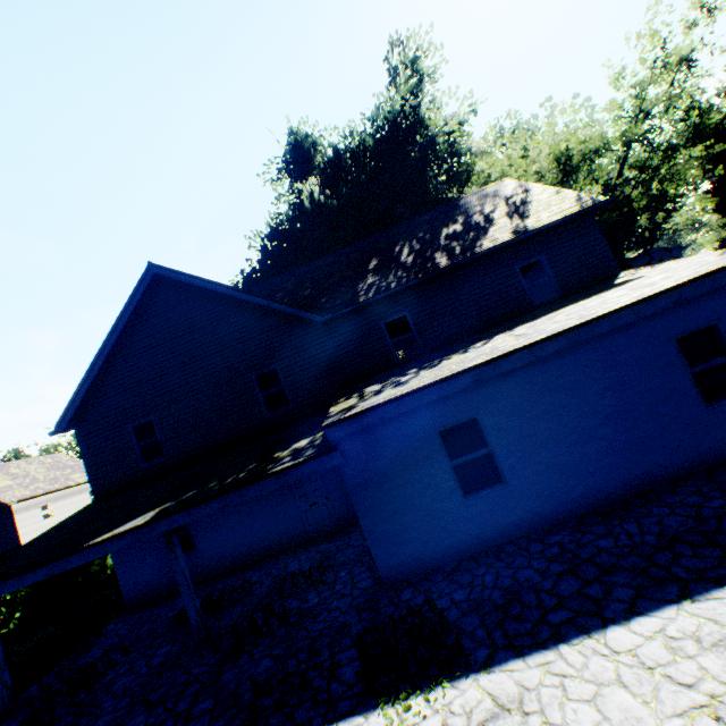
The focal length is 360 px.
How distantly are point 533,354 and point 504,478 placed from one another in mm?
2566

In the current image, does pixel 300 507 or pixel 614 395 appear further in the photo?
pixel 300 507

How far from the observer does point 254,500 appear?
12.7m

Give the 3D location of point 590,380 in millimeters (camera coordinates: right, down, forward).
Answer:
(4555, 352, 7270)

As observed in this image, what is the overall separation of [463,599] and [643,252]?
70.3 metres

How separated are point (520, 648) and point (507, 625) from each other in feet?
1.50

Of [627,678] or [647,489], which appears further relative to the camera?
[647,489]

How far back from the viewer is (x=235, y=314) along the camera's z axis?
13.4m

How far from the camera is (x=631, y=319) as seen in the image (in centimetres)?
724

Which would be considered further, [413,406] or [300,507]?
[300,507]

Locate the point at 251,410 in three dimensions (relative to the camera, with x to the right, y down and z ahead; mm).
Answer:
(-4006, 1688, 13016)

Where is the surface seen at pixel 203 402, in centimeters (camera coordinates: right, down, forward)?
(-580, 142, 1321)

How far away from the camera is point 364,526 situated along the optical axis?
293 inches

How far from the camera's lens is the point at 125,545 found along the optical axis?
7836 mm

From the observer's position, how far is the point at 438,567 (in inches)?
285

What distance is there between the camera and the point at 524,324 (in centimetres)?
965

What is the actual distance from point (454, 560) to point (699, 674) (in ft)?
13.6

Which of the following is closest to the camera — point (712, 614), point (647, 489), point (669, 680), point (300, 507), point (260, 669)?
point (669, 680)

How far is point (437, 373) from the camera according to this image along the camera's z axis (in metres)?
7.99

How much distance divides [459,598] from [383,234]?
15795mm

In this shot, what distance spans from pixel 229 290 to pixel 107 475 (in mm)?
8160

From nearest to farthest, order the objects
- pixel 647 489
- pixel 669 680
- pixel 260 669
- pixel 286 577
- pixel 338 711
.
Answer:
pixel 669 680 → pixel 338 711 → pixel 260 669 → pixel 647 489 → pixel 286 577

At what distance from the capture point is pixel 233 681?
6215 mm
